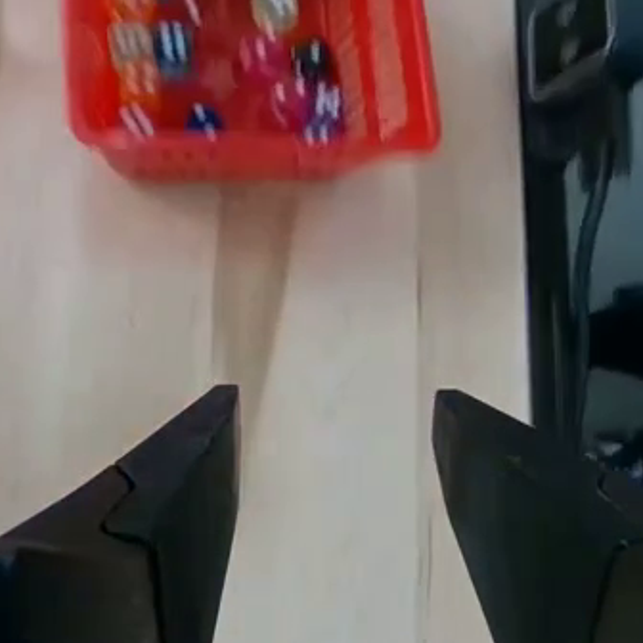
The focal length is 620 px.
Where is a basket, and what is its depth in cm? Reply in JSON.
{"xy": [245, 62], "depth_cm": 23.9}
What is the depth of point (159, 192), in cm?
23.3
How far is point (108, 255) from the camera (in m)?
0.224
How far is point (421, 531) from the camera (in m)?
0.238
